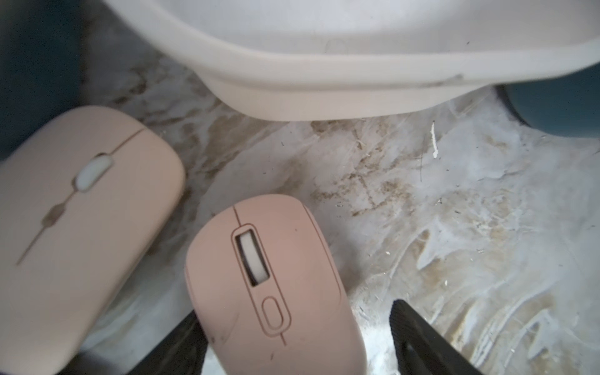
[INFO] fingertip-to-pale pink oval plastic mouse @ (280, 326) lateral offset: left: 0.006m
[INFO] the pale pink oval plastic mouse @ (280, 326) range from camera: 0.071m
